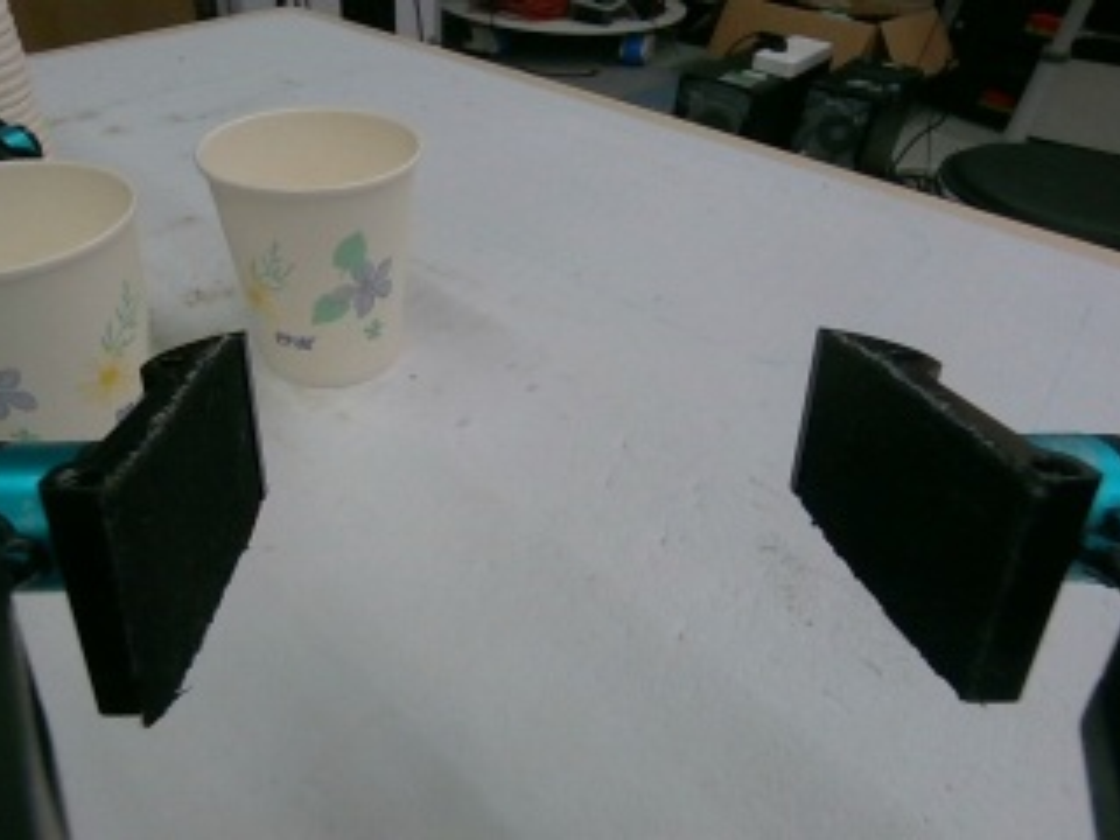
<question>Along its longest axis, how long is the cup at (306,169), in cm?</question>
<answer>9.9</answer>
<question>Depth estimate for the cup at (306,169), please. Give it in cm.</question>
<answer>28.1</answer>
<question>Measure the width of the cup at (306,169) from the image. Give it in cm.</question>
<answer>5.8</answer>
